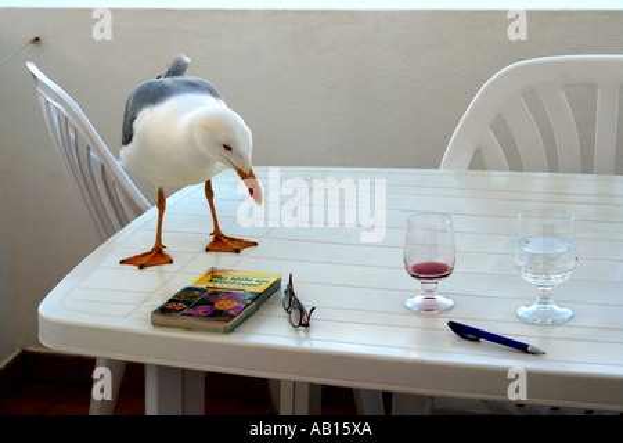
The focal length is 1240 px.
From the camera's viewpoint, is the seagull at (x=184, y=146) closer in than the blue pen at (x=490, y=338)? No
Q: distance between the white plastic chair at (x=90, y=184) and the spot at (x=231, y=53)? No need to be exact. Approx. 0.9 metres
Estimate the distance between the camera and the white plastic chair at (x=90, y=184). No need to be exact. Approx. 2.3 metres
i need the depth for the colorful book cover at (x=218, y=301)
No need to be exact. Approx. 1.7 metres
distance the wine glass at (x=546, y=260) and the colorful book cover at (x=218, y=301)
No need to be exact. Approx. 0.4 metres
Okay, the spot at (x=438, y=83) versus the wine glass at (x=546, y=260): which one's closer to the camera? The wine glass at (x=546, y=260)
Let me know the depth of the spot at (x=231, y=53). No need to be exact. Approx. 3.0 metres
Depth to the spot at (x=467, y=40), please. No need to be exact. Approx. 2.9 metres
